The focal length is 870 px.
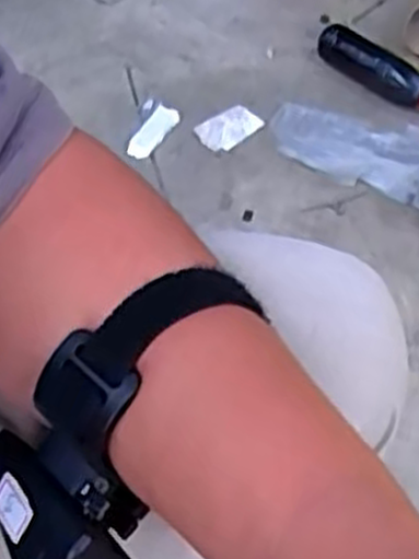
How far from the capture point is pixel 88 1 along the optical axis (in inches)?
56.92

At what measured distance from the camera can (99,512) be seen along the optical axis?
30.6 centimetres

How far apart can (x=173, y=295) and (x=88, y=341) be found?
0.032m

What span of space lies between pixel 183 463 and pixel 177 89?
1083mm

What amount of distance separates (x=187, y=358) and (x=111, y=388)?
2.9cm

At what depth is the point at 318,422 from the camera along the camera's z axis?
264 mm

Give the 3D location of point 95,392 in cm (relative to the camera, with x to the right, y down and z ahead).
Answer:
(-3.6, 3.6, 28.9)

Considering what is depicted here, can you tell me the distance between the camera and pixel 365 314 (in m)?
0.412

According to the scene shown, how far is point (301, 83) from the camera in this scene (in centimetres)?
133.1

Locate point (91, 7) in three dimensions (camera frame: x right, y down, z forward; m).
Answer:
(-0.196, -0.453, 1.432)

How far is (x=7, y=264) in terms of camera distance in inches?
12.47

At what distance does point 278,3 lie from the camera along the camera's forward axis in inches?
55.21

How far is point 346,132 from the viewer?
46.41 inches

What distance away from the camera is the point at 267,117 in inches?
48.03

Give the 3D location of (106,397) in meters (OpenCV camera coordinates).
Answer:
(-0.032, 0.037, 0.288)
